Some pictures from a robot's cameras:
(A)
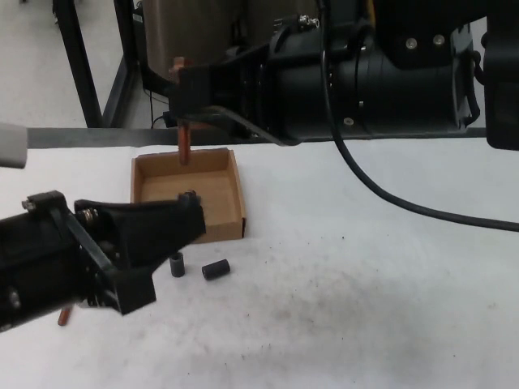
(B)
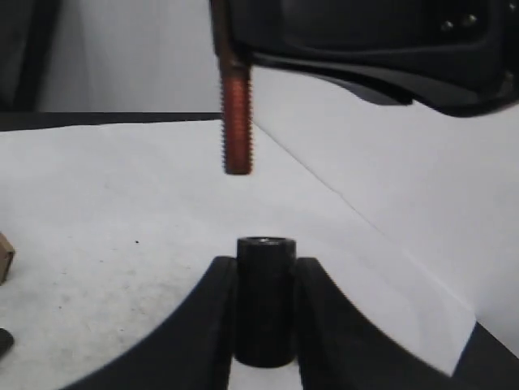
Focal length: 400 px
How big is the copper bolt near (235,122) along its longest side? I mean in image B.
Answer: In real life, the copper bolt near (235,122) is about 1.1 inches long.
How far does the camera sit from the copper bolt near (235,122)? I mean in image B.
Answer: Seen from the camera, the copper bolt near (235,122) lies at a depth of 4.4 inches.
